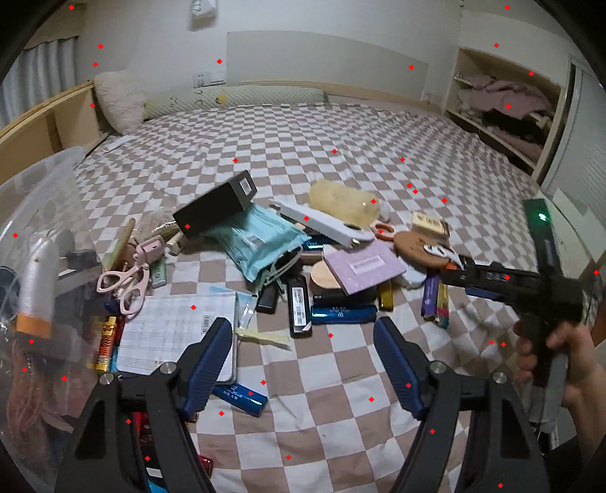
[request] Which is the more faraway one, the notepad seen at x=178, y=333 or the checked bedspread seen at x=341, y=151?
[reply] checked bedspread
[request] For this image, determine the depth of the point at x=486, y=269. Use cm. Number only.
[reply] 16.8
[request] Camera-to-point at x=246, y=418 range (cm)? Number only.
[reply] 18.3
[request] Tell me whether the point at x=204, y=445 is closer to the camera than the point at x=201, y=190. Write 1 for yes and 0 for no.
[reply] 1
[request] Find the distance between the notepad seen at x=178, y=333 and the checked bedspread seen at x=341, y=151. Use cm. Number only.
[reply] 57.3
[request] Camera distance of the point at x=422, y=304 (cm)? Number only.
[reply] 27.8
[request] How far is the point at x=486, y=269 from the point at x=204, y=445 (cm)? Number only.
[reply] 31.6
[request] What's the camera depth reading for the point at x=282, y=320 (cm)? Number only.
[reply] 26.3
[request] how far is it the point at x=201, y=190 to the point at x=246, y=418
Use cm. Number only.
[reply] 41.7
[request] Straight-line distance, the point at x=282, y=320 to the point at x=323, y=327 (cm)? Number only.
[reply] 4.8
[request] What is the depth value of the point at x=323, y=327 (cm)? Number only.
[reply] 25.9
